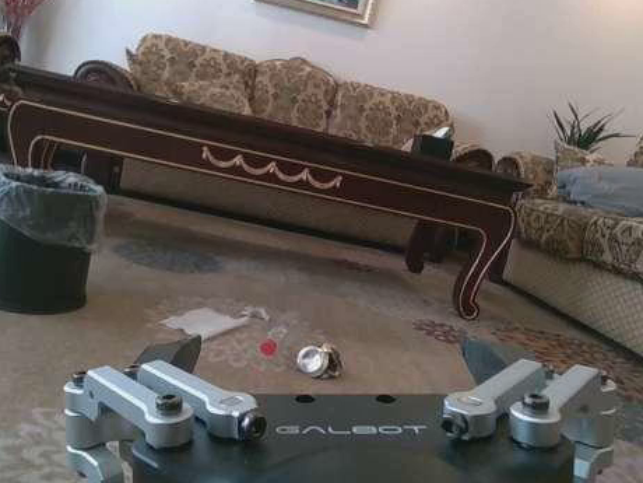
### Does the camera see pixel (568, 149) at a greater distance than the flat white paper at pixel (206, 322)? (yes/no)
Yes.

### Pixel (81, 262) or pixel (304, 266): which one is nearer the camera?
The nearer one is pixel (81, 262).

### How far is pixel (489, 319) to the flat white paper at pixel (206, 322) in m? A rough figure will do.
Roughly 1.1 m in a straight line.

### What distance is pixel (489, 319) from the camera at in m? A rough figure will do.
The camera is 2.0 m from pixel (489, 319).

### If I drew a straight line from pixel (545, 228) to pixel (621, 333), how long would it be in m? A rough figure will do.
0.6 m or so.

